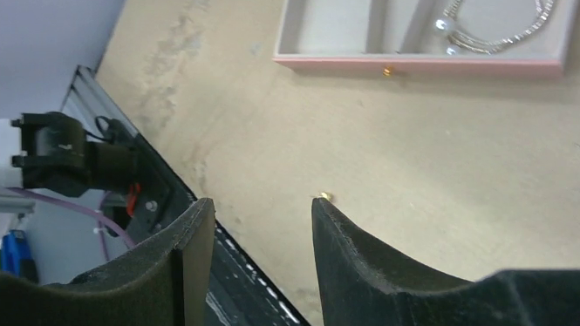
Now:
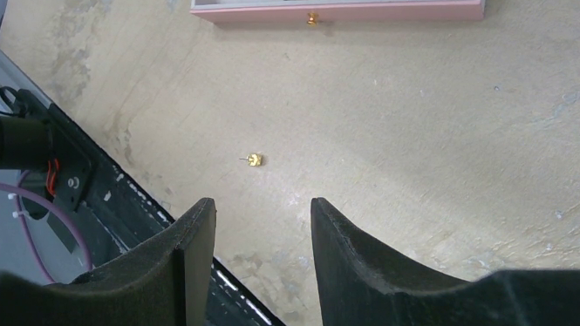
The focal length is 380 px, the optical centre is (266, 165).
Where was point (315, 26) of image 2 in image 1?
[390, 78]
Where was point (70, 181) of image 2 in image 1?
[148, 204]
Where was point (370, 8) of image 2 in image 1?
[446, 63]
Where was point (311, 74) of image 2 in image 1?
[384, 121]
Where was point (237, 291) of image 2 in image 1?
[298, 324]
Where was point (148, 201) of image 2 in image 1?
[218, 229]
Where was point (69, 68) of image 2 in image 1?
[156, 102]
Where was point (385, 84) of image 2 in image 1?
[457, 135]
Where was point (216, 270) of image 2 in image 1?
[279, 301]
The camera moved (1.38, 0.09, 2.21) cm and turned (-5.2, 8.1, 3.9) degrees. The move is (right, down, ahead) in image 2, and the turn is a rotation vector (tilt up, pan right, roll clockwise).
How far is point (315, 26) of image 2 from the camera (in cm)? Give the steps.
In image 1: (390, 78)
Lens distortion: small
Without the rotation = (390, 78) rotated by (5.2, -8.1, -3.9) degrees = (328, 38)
Disparity in x = 328 - 315 = 13 px
Pixels from centre = 328 - 266 = 62 px
Depth = (focal length * move right - pixels from centre * move ahead) / disparity = (380 * 1.38 - 62 * 2.21) / 13 = (524.4 - 137.02) / 13 = 387.38 / 13 = 29.8 cm
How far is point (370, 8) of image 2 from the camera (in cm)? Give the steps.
In image 1: (446, 63)
Lens distortion: small
Without the rotation = (446, 63) rotated by (5.2, -8.1, -3.9) degrees = (380, 22)
Disparity in y = 22 - 8 = 14 px
Pixels from centre = 22 - 165 = -143 px
Depth = (focal length * move down - pixels from centre * move ahead) / disparity = (380 * 0.09 - (-143) * 2.21) / 14 = (34.2 - (-316.03)) / 14 = 350.23 / 14 = 25.0 cm
